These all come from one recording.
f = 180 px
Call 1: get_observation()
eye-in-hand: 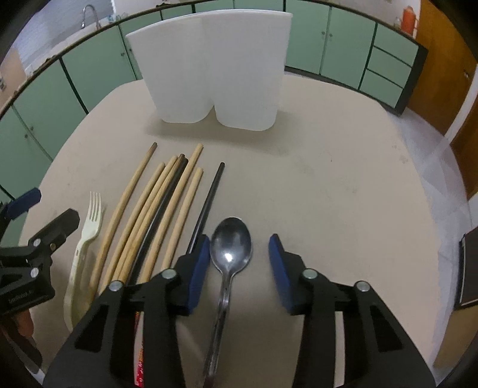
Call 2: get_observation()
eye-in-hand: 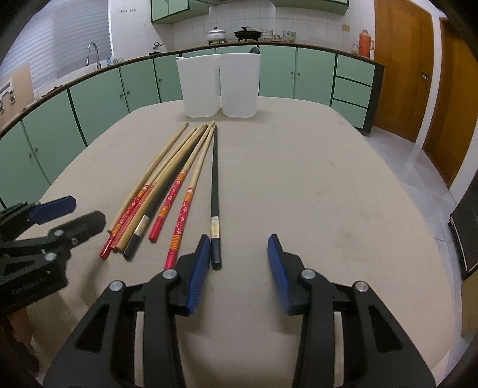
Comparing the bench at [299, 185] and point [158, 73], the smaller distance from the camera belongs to the bench at [299, 185].
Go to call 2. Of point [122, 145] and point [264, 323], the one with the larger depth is point [122, 145].
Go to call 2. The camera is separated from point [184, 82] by 0.28 metres.
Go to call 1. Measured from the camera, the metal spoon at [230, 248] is 0.12 metres away.
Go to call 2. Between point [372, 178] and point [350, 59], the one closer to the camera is point [372, 178].
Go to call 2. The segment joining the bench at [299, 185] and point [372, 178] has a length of 0.11 metres.
